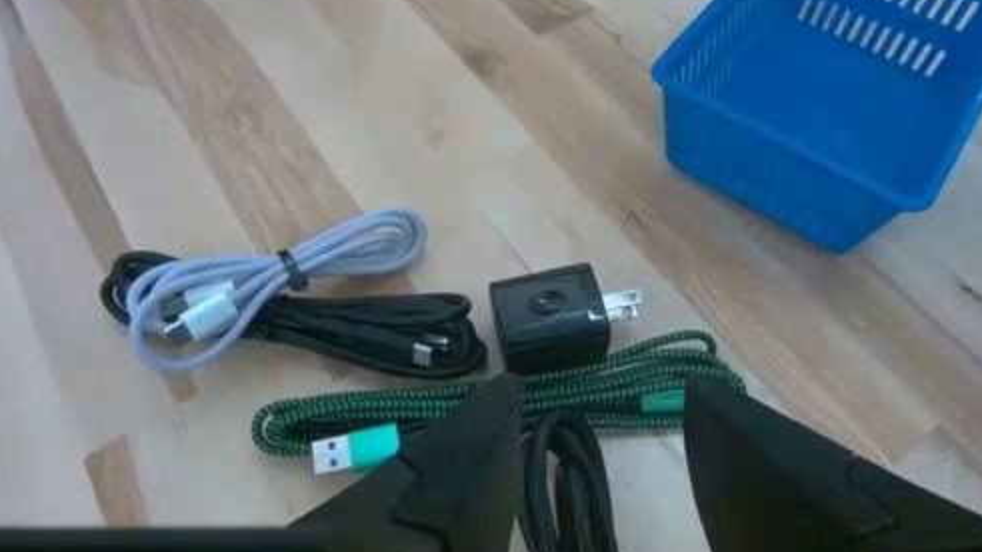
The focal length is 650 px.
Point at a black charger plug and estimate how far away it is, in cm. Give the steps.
Pixel: (545, 315)
Endpoints: (497, 330), (640, 302)
Apparent size = √((640 - 497)² + (330 - 302)²) = 146 px
Real size ≈ 5.5 cm
Distance from the camera = focal length × real size / apparent size = 650 × 5.5 / 146 = 24.5 cm
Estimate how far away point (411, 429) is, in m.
0.23
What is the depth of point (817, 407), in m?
0.25
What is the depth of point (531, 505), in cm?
20.2
